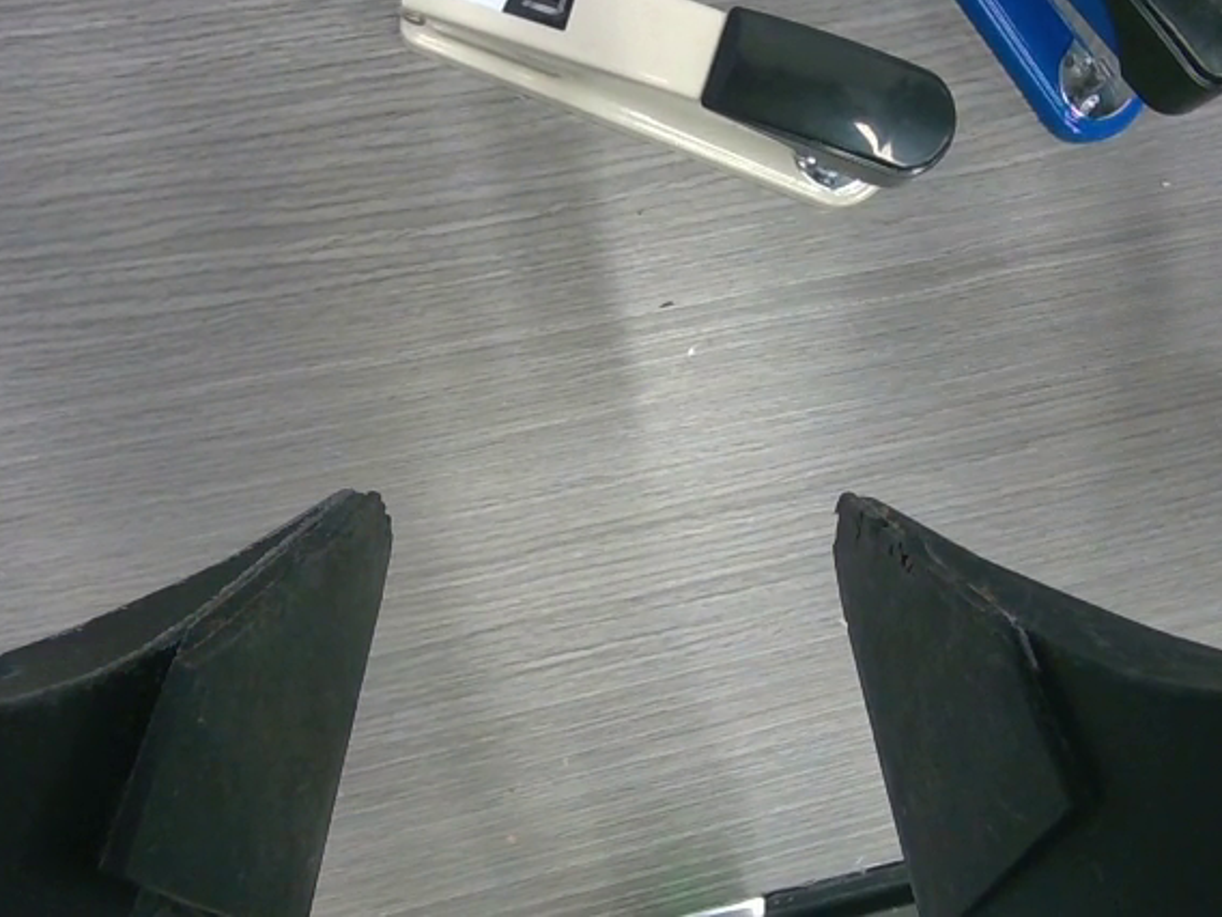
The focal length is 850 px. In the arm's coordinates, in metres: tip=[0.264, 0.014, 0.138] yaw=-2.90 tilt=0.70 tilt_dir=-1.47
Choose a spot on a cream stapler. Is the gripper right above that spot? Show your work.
Cream stapler: pixel (799, 108)
Spot straight below the gripper: (564, 391)
Offset right in the picture ~ 0.056 m
Offset up in the picture ~ 0.079 m
Picture right, in the arm's axes = (cos(yaw), sin(yaw)) = (cos(-2.90), sin(-2.90)) = (-0.971, -0.239)
Picture up, in the arm's axes = (-sin(yaw), cos(yaw)) = (0.239, -0.971)
Move = offset right * picture right + offset up * picture up = 0.056 * (-0.971, -0.239) + 0.079 * (0.239, -0.971) = (-0.035, -0.090) m
Target = tip + move = (0.264, 0.014) + (-0.035, -0.090) = (0.229, -0.076) m
Length of the move = sqrt((-0.035)**2 + (-0.090)**2) = 0.097 m
Lined up (within 0.02 m)? 0.097 >= 0.02, so no
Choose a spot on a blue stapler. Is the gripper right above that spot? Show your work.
Blue stapler: pixel (1167, 29)
Spot straight below the gripper: (564, 391)
Offset right in the picture ~ 0.150 m
Offset up in the picture ~ 0.100 m
Picture right, in the arm's axes = (cos(yaw), sin(yaw)) = (cos(-2.90), sin(-2.90)) = (-0.971, -0.239)
Picture up, in the arm's axes = (-sin(yaw), cos(yaw)) = (0.239, -0.971)
Move = offset right * picture right + offset up * picture up = 0.150 * (-0.971, -0.239) + 0.100 * (0.239, -0.971) = (-0.122, -0.133) m
Target = tip + move = (0.264, 0.014) + (-0.122, -0.133) = (0.142, -0.119) m
Length of the move = sqrt((-0.122)**2 + (-0.133)**2) = 0.180 m
Lined up (within 0.02 m)? 0.180 >= 0.02, so no
